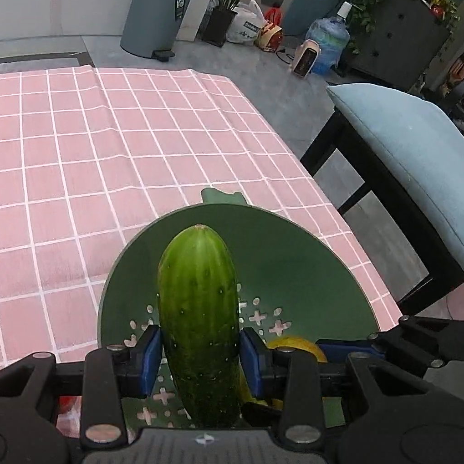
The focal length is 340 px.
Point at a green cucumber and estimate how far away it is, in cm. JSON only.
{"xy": [198, 314], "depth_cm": 12.6}
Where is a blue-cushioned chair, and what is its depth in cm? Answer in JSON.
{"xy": [430, 169], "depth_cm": 43.8}
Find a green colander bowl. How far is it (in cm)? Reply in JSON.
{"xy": [294, 246], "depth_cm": 25.9}
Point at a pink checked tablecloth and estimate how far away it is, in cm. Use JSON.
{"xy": [21, 155], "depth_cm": 29.9}
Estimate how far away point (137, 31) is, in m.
1.235
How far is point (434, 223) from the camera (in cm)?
44.8
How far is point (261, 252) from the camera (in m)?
0.268
